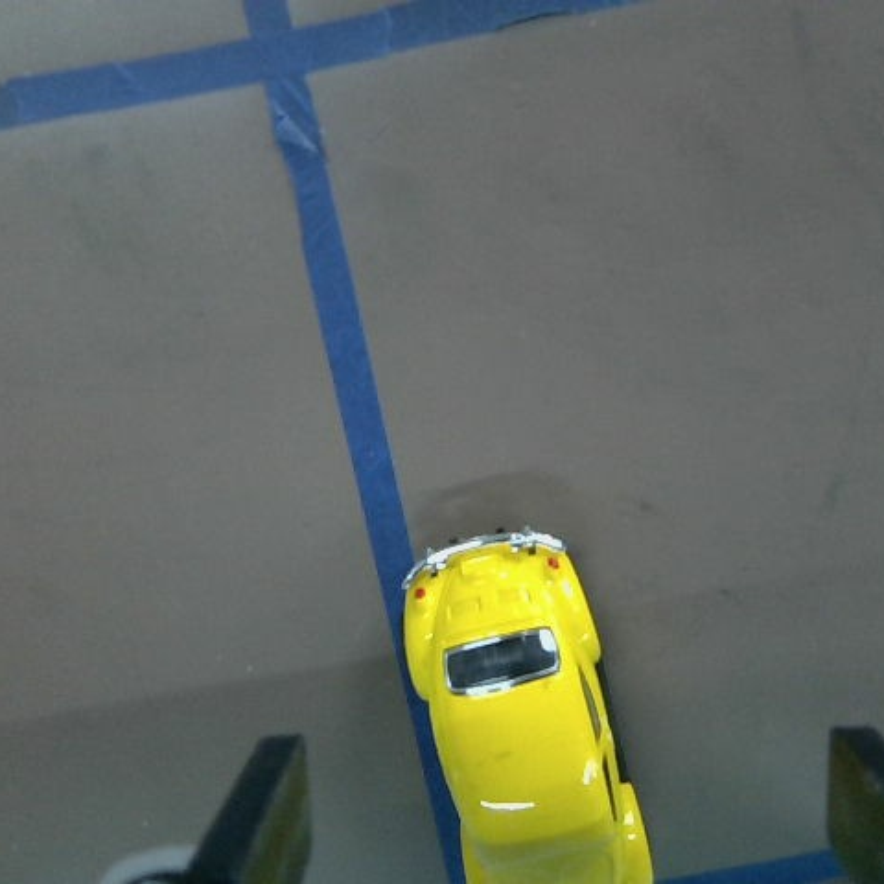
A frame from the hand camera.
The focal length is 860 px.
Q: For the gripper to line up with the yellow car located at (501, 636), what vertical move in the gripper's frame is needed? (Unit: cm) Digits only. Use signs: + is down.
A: -1.1
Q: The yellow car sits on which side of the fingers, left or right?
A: left
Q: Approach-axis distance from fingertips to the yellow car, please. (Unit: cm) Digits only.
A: 3.2
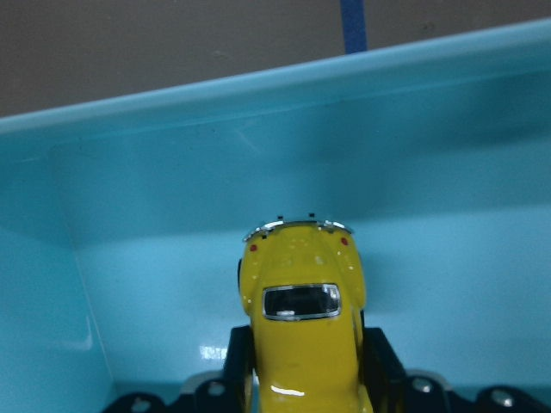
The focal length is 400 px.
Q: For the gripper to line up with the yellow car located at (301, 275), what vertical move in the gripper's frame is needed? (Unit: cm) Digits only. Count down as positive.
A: -3.4
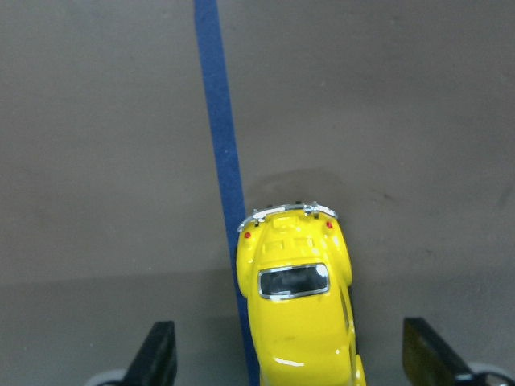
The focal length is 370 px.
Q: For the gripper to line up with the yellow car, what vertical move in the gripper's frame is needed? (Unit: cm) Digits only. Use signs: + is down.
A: -3.3
